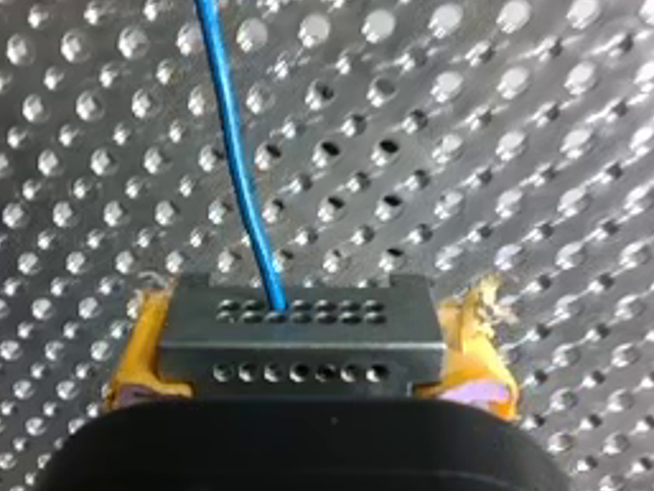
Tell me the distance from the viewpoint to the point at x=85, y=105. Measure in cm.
Approx. 27.0 centimetres
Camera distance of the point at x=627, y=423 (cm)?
Approx. 29.4 centimetres
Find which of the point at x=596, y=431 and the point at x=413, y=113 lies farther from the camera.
The point at x=596, y=431
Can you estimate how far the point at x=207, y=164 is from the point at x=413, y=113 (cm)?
Approx. 7.5 centimetres
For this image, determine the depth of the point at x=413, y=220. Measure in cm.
Approx. 27.1 centimetres
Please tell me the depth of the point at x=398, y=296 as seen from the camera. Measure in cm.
Approx. 13.1 centimetres
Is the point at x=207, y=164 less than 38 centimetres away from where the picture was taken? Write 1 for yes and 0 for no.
1
